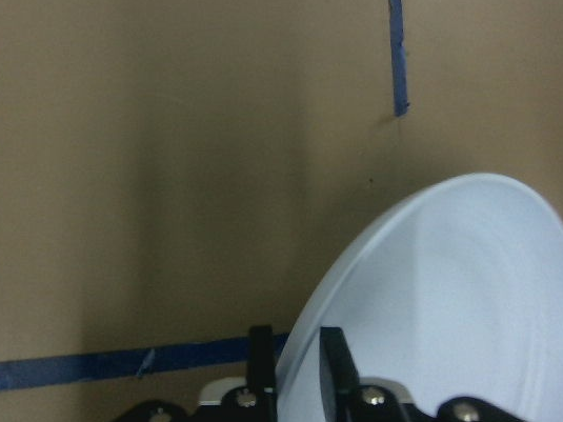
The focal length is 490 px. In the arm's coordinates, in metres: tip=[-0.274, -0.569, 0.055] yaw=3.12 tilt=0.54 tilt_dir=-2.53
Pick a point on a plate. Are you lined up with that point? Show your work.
Plate: pixel (456, 297)
Spot straight below the gripper: (296, 357)
Error right in the picture ~ 0.113 m
Error up in the picture ~ 0.015 m
Picture right, in the arm's axes = (cos(yaw), sin(yaw)) = (cos(3.12), sin(3.12)) = (-1.000, 0.022)
Picture up, in the arm's axes = (-sin(yaw), cos(yaw)) = (-0.022, -1.000)
Move = error right * picture right + error up * picture up = 0.113 * (-1.000, 0.022) + 0.015 * (-0.022, -1.000) = (-0.113, -0.013) m
New position = tip + move = (-0.274, -0.569) + (-0.113, -0.013) = (-0.387, -0.582) m
Length of the move = sqrt((-0.113)**2 + (-0.013)**2) = 0.114 m
Lined up (within 0.02 m)? 0.114 >= 0.02, so no
